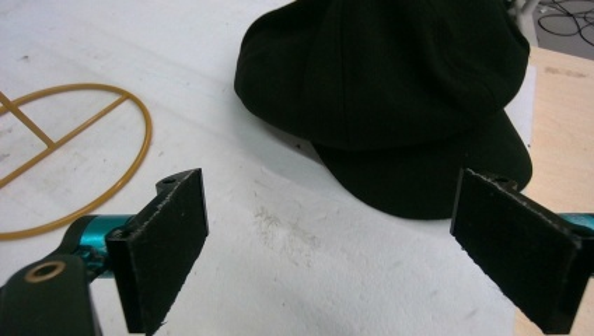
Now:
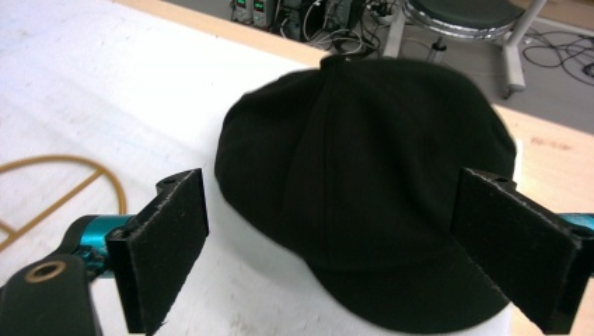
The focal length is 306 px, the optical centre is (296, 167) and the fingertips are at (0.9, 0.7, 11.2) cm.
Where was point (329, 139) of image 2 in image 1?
[346, 27]
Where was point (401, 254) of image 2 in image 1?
[417, 130]
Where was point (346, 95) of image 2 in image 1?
out of view
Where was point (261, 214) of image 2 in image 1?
[281, 109]
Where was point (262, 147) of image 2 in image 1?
[280, 51]
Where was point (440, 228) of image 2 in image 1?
[456, 102]
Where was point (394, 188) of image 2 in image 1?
[410, 67]
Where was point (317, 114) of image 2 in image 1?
[333, 9]
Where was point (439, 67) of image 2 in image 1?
out of view
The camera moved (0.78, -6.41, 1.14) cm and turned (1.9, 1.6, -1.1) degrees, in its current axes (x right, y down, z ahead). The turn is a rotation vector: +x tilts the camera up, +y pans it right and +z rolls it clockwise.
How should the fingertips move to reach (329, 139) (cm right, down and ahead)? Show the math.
In image 1: (346, 27)
Lens distortion: small
With the camera's turn undone = (346, 27) rotated by (-1.9, -1.6, 1.1) degrees = (339, 41)
Disparity in y = 41 - 139 = -98 px
Pixels from centre = 41 - 167 = -126 px
Depth = (focal length · move down - pixels from centre · move ahead) / disparity = (306 · (-6.41) - (-126) · 1.14) / (-98) = (-1961.46 - (-143.64)) / (-98) = -1817.82 / (-98) = 18.5 cm
Right of the camera = (x - centre x) · depth / focal length = (329 - 296) · 18.5 / 306 = 2.0 cm
Down from the camera = (y - centre y) · depth / focal length = (139 - 167) · 18.5 / 306 = -1.7 cm
Offset = (right, down, depth) - fingertips = (2.0, -1.7, 18.5) - (0.9, 0.7, 11.2) = (1.1, -2.4, 7.3) cm
Would closing now pinch that exact spot? no
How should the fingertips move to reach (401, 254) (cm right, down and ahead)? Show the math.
In image 1: (417, 130)
Lens distortion: small
With the camera's turn undone = (417, 130) rotated by (-1.9, -1.6, 1.1) degrees = (407, 143)
Disparity in y = 143 - 254 = -111 px
Pixels from centre = 143 - 167 = -24 px
Depth = (focal length · move down - pixels from centre · move ahead) / disparity = (306 · (-6.41) - (-24) · 1.14) / (-111) = (-1961.46 - (-27.36)) / (-111) = -1934.1 / (-111) = 17.4 cm
Right of the camera = (x - centre x) · depth / focal length = (401 - 296) · 17.4 / 306 = 6.0 cm
Down from the camera = (y - centre y) · depth / focal length = (254 - 167) · 17.4 / 306 = 4.9 cm
Offset = (right, down, depth) - fingertips = (6.0, 4.9, 17.4) - (0.9, 0.7, 11.2) = (5.1, 4.2, 6.2) cm
Would closing now pinch that exact spot? no
